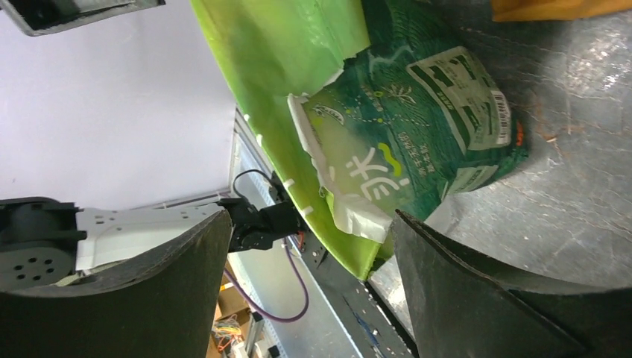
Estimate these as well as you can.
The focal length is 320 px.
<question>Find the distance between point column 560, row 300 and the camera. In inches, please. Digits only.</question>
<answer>2</answer>
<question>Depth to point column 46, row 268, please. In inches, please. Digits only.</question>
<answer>14</answer>
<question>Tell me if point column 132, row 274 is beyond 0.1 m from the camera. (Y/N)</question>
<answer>N</answer>
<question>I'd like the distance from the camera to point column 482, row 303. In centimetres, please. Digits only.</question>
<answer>7</answer>
